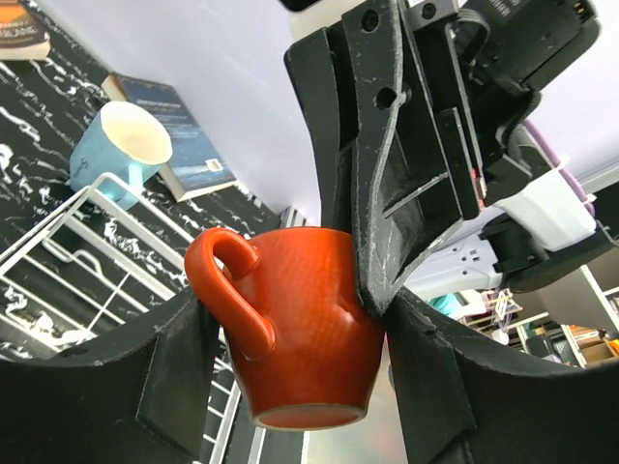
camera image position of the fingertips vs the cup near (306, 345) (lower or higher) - higher
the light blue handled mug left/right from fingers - left by 19.8 cm
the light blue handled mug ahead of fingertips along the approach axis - 25.3 cm
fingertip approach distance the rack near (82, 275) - 14.6 cm
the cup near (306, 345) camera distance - 10.8 cm
